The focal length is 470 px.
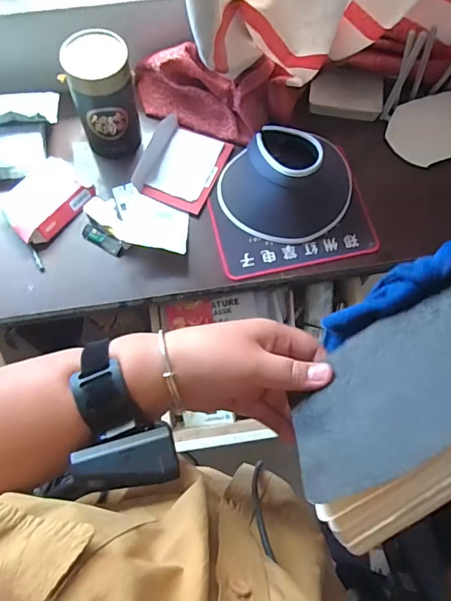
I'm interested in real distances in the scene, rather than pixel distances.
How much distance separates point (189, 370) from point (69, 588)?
0.158 meters

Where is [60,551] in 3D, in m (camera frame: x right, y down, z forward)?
(-0.071, 0.109, 0.202)

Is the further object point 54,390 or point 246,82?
point 246,82

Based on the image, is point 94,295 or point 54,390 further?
point 94,295

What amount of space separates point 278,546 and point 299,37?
74.3cm

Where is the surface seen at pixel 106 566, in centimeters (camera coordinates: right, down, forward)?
(-5.2, 11.6, 20.4)

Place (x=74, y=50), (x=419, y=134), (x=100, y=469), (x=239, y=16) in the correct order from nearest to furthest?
(x=100, y=469)
(x=74, y=50)
(x=239, y=16)
(x=419, y=134)

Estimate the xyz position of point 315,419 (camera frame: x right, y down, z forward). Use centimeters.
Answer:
(6.0, 8.0, 31.2)

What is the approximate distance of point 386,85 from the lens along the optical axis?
3.105ft

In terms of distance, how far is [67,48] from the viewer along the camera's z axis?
0.744m

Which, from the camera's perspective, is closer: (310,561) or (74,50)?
(310,561)

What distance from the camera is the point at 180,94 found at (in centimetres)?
91.7

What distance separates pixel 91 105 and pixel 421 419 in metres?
0.768

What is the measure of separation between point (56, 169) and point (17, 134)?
0.351 ft

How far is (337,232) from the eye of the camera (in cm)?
88.0

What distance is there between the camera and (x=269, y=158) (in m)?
0.816

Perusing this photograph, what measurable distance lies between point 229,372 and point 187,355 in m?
0.032

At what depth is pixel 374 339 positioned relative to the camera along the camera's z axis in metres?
0.333

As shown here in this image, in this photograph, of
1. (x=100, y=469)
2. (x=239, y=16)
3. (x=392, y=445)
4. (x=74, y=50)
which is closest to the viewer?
(x=392, y=445)

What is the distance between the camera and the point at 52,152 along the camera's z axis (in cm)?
91.4

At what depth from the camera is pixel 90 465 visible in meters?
0.311

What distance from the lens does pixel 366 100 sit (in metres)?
0.956

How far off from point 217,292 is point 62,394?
0.552m
